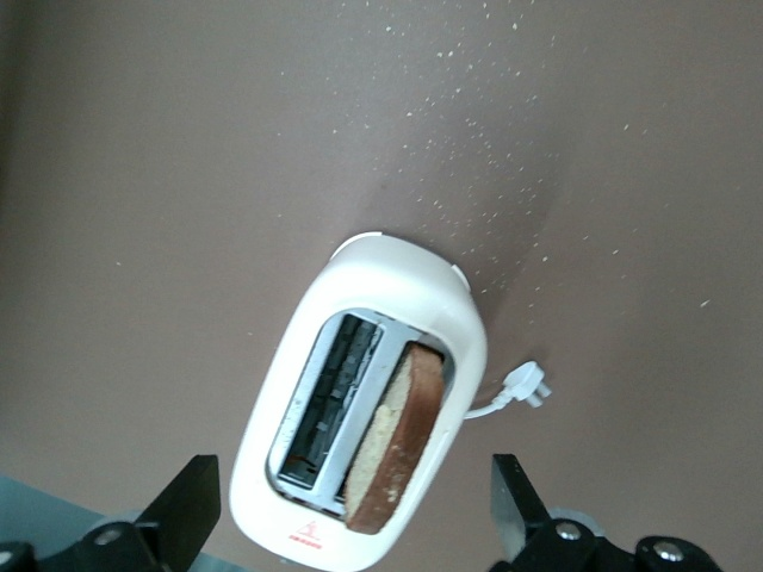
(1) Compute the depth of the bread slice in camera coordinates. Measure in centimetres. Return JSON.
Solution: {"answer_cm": 23.2}
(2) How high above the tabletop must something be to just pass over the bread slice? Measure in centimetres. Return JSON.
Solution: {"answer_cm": 22.6}
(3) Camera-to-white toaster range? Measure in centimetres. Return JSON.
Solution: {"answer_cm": 29.7}
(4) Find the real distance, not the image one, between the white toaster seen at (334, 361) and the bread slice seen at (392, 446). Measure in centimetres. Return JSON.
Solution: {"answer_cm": 8.2}
